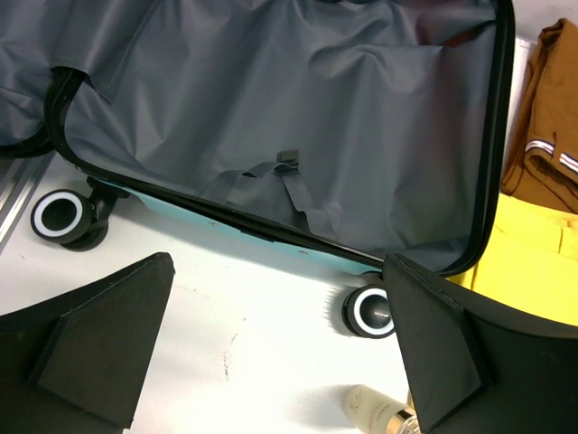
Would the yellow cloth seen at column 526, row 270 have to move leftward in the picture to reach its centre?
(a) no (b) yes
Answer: (b)
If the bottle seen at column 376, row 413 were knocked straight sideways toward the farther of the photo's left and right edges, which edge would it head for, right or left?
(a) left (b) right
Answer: (a)
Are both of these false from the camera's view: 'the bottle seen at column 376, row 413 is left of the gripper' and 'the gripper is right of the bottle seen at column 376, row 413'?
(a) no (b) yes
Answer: (b)
